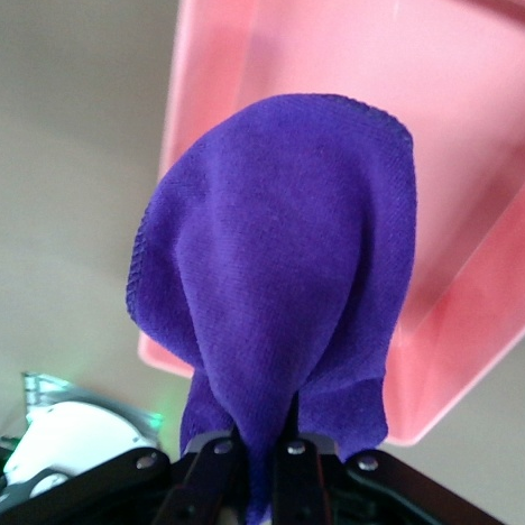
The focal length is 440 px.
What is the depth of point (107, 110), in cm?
33.1
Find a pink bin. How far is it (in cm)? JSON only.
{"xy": [521, 88], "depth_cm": 27.7}
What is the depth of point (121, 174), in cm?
36.5
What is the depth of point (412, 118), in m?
0.30
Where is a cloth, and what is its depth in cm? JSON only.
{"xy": [272, 260], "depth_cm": 13.1}
